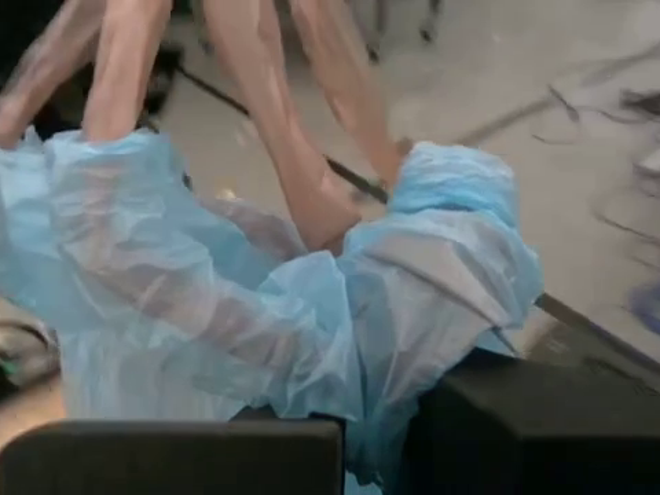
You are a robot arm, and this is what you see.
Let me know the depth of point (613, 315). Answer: 1443 millimetres
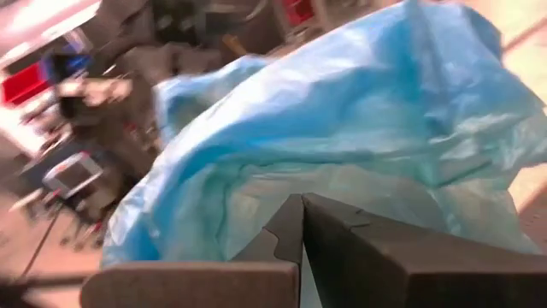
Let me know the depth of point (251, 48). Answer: 4197 millimetres
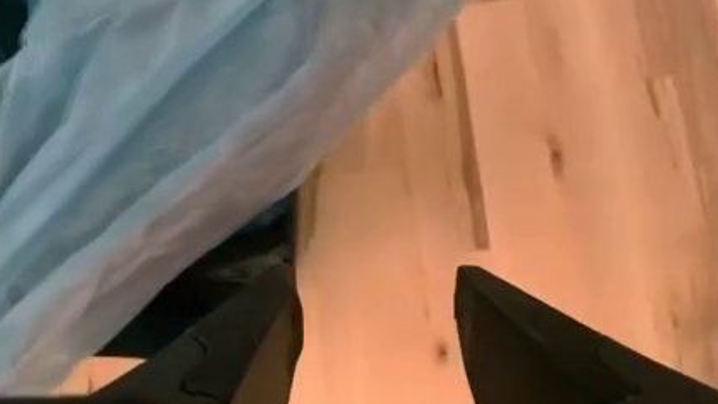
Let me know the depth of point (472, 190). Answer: 357 millimetres
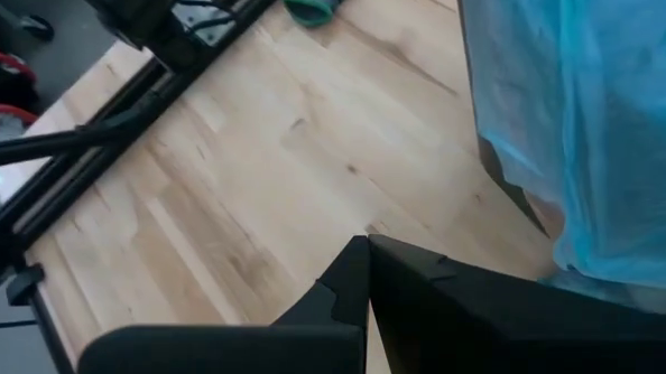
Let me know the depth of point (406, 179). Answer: 387 millimetres
